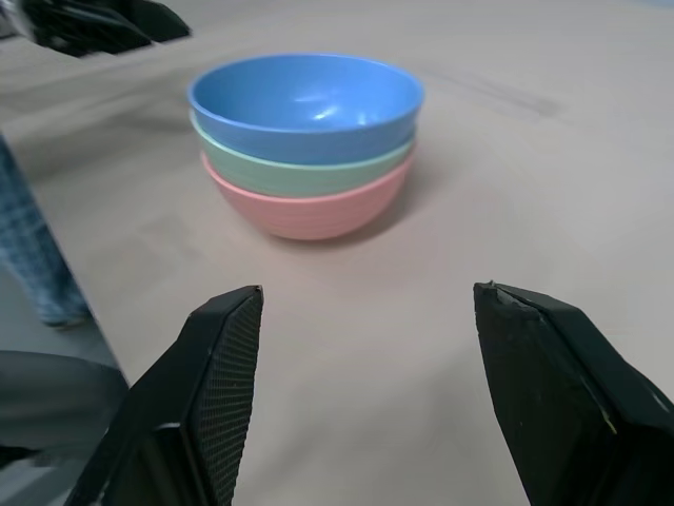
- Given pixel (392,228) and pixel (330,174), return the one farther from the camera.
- pixel (392,228)
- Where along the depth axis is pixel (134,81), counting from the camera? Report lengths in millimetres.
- about 456 mm
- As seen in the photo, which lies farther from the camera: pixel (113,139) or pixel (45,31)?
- pixel (113,139)
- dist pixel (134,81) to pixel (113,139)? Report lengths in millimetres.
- about 125 mm
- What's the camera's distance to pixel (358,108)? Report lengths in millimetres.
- about 287 mm
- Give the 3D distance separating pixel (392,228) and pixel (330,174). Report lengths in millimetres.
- about 79 mm
